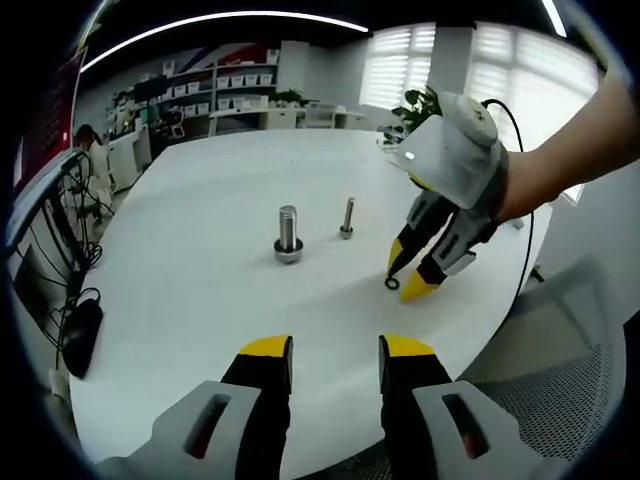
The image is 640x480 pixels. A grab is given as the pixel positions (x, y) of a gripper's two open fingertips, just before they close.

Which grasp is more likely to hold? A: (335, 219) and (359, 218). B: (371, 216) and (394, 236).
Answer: A

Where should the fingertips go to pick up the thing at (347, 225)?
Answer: [[336, 223], [358, 216]]

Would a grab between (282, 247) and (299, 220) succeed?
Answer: Yes

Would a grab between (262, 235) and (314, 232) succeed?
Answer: Yes

